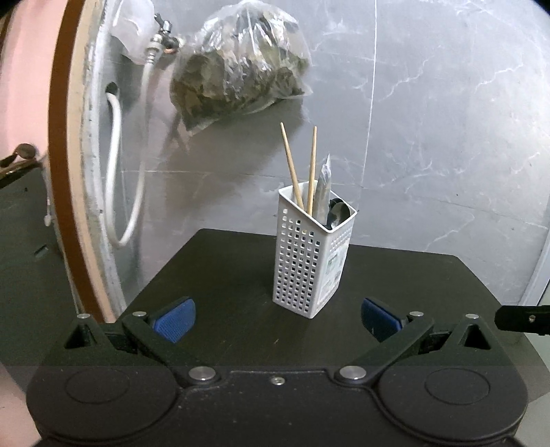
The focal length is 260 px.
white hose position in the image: x=111, y=172
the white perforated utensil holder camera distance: 326 mm
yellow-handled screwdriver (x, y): yellow-handled screwdriver not visible
